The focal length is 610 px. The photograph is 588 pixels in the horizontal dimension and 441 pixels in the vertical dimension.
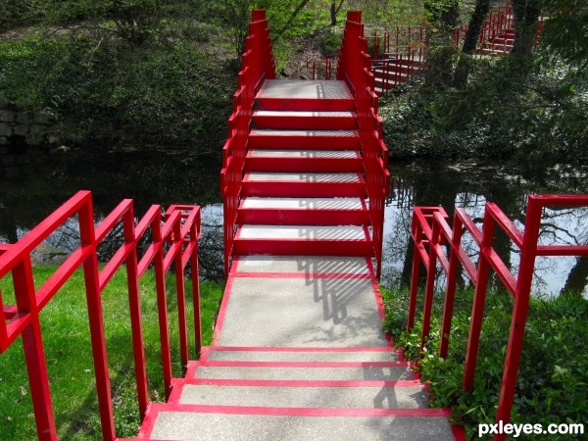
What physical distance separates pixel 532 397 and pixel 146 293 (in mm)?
4754

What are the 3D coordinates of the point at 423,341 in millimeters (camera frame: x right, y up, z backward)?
(876, -817, -4113)

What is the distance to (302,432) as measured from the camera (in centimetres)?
303

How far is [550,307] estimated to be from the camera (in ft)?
17.9

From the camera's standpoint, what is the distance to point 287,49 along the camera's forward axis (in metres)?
17.2

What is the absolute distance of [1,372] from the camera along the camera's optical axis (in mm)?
4180

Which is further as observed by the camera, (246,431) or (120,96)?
(120,96)

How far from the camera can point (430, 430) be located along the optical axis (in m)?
3.01

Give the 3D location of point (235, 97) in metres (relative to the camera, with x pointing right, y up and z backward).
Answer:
(-0.67, 1.42, -7.02)

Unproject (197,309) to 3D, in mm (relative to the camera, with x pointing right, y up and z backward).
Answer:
(-763, -701, -4816)

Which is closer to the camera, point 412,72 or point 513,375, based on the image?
point 513,375

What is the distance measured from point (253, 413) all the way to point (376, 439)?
2.19 ft

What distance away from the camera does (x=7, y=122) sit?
1611 cm

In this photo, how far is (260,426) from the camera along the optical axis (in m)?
3.09

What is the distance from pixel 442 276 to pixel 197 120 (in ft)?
31.2

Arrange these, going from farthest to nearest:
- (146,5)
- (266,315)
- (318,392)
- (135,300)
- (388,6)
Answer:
(388,6)
(146,5)
(266,315)
(318,392)
(135,300)

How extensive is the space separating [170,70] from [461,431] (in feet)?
52.9

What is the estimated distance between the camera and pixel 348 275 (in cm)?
636

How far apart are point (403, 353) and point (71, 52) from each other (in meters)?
15.4

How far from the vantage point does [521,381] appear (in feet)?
9.64

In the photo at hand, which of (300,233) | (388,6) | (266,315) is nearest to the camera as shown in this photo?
(266,315)

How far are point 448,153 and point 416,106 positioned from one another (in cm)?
179

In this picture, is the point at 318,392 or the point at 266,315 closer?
the point at 318,392
